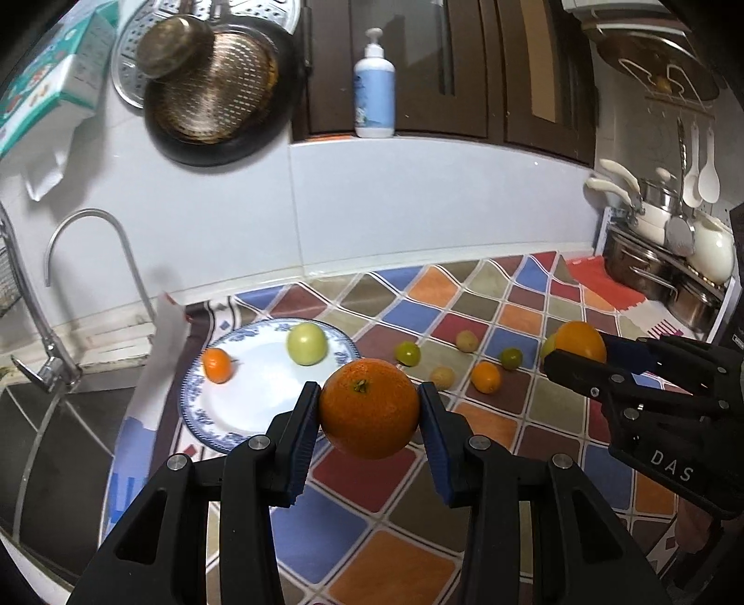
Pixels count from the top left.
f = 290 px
[request] At what distance from the camera does the soap bottle appear (millimetres)? Reply in plain English.
[reply] Its depth is about 310 millimeters.
[request] At what distance from the camera does the blue-rimmed plate appear (millimetres)? Reply in plain English.
[reply] Its depth is about 266 millimeters.
[request] At what distance from the camera does the small tangerine appear (millimetres)? Reply in plain English.
[reply] Its depth is about 285 millimeters.
[request] At what distance from the camera does the green apple appear (millimetres)? Reply in plain English.
[reply] Its depth is about 311 millimeters.
